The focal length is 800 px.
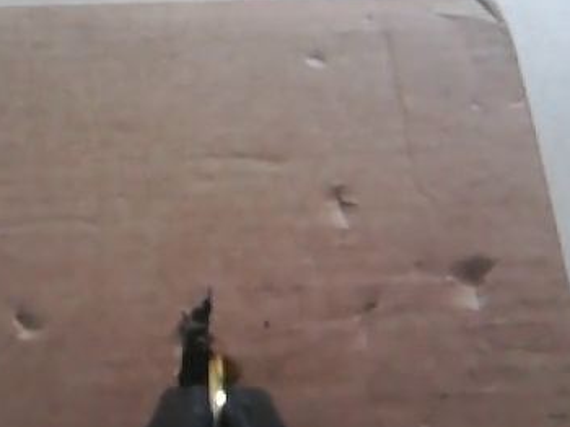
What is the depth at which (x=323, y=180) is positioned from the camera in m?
0.155

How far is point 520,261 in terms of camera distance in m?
0.149

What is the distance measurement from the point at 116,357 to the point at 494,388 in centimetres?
6.5

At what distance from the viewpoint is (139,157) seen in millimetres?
155

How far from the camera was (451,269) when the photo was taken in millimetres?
148

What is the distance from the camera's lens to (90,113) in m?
0.159

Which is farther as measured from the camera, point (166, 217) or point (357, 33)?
point (357, 33)

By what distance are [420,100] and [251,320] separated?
5.7 centimetres

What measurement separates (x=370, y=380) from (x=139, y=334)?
0.041m

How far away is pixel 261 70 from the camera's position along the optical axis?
0.166 meters

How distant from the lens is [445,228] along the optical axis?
151 mm

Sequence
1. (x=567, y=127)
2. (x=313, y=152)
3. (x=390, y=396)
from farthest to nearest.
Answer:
(x=567, y=127) → (x=313, y=152) → (x=390, y=396)

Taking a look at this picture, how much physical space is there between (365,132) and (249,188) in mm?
26

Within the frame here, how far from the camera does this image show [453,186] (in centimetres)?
15.5

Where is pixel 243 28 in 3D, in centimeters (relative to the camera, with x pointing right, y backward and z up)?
(-0.9, -17.0, 3.9)

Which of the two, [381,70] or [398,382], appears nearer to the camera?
[398,382]

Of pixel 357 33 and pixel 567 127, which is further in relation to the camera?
pixel 567 127

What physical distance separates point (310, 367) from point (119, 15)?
3.38 inches

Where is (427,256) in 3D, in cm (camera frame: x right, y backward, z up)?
(2.6, -14.9, -0.8)

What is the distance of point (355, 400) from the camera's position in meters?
0.136

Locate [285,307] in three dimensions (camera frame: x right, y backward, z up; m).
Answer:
(0.000, -0.143, -0.017)

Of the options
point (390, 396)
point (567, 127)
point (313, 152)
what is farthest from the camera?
point (567, 127)
